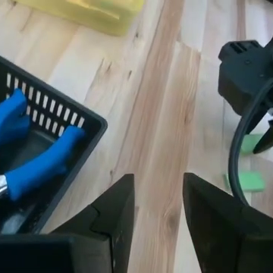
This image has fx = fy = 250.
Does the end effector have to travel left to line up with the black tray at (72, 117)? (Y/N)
Y.
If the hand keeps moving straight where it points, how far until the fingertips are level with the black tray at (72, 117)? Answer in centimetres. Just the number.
11.0
